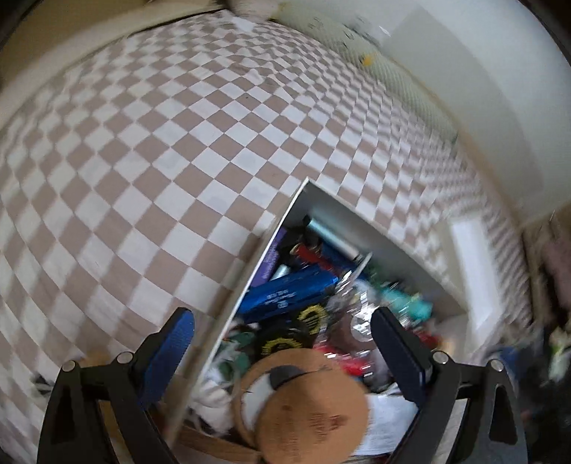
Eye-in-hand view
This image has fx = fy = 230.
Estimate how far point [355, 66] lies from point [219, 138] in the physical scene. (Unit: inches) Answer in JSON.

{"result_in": 26.6}

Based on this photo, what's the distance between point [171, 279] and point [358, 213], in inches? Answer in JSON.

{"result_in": 8.0}

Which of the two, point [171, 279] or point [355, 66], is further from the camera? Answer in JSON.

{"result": "point [355, 66]"}

